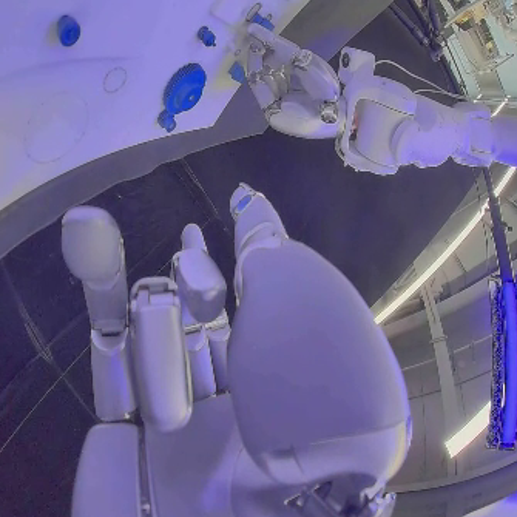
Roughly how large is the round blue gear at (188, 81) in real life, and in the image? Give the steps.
True span ~ 5.8 cm
Endpoints: (172, 113), (197, 64)
Span in the image = sqrt((197 - 172)**2 + (113 - 64)**2) = 55 px
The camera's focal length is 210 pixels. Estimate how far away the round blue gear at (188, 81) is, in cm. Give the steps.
Depth = focal length * true span / span in the image = 210 * 5.8 / 55 = 22.1 cm
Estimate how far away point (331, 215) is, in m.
1.02
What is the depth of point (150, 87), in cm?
17.7
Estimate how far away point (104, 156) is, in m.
0.20
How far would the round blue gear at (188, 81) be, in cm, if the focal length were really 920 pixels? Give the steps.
Depth = focal length * true span / span in the image = 920 * 5.8 / 55 = 97.0 cm
